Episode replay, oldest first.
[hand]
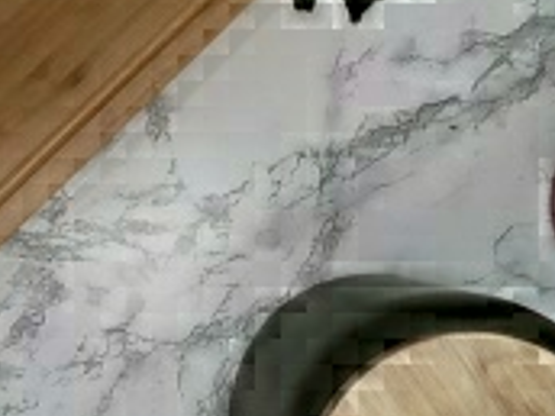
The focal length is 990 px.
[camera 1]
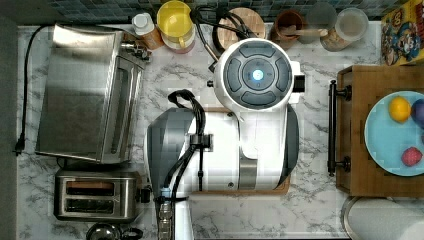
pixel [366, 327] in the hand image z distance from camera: 44.1 cm
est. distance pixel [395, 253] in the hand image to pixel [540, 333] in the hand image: 15.0 cm
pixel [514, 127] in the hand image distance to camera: 59.8 cm
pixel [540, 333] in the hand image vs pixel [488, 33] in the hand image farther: pixel [488, 33] in the hand image
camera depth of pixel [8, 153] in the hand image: 52.3 cm
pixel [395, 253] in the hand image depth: 58.3 cm
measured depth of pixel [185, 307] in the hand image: 55.7 cm
